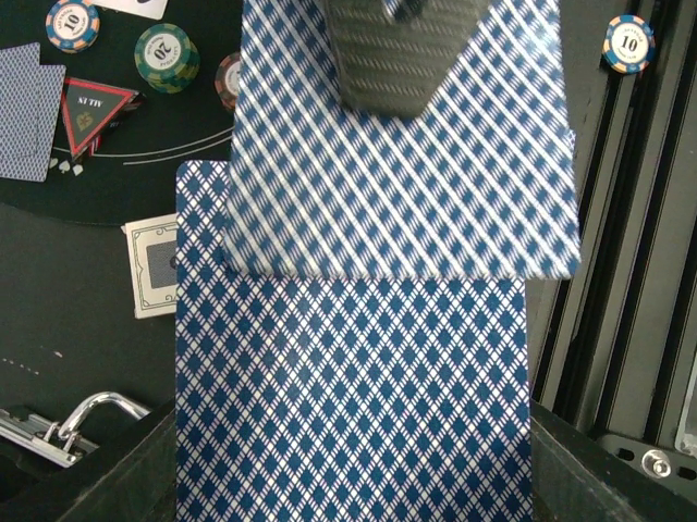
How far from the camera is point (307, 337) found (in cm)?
7.4

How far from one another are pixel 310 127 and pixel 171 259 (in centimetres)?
22.9

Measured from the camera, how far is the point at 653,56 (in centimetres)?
29.2

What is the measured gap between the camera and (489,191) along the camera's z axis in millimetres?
74

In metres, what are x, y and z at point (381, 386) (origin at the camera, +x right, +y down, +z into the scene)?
(0.005, 0.021, 0.073)

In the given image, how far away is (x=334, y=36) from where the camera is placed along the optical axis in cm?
7.3

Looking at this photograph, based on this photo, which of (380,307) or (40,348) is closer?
(380,307)

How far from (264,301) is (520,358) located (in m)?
0.045

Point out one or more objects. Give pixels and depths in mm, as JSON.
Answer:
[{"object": "top card", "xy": [436, 206], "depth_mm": 74}, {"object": "blue-checked card deck", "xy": [349, 402], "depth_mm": 73}]

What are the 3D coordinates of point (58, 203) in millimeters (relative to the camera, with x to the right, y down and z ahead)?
(-212, -44, 307)

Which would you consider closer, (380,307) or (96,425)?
(380,307)

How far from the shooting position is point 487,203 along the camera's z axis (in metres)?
0.074

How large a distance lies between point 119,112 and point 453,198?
0.304 metres

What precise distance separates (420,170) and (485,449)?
49mm

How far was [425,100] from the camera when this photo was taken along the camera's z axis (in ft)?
0.248

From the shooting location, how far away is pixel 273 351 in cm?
7.4

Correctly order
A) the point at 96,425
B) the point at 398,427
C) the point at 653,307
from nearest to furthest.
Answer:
the point at 398,427 < the point at 653,307 < the point at 96,425

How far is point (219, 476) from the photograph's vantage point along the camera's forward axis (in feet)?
0.235
